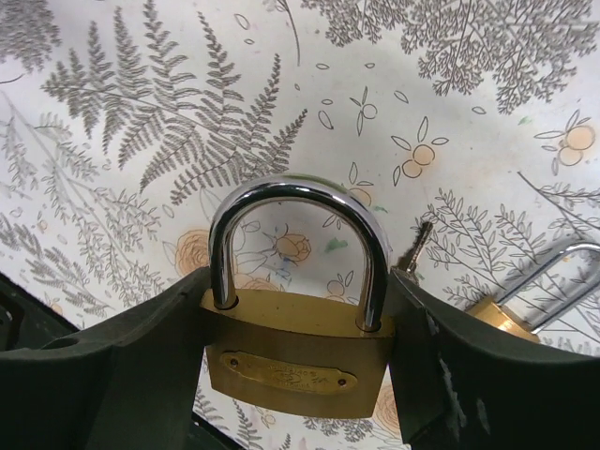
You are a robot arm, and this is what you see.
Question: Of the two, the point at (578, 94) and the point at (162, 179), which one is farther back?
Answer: The point at (162, 179)

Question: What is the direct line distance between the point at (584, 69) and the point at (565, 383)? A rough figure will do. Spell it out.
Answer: Fifteen centimetres

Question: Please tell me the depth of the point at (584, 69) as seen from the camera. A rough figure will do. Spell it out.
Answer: Fourteen centimetres

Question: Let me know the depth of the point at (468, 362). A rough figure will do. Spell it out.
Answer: Seven centimetres

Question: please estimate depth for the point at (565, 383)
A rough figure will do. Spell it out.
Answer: Five centimetres

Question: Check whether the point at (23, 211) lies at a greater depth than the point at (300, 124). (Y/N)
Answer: Y

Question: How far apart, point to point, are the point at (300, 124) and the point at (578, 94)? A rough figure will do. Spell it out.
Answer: Twelve centimetres

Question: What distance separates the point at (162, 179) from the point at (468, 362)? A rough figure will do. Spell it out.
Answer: Eighteen centimetres

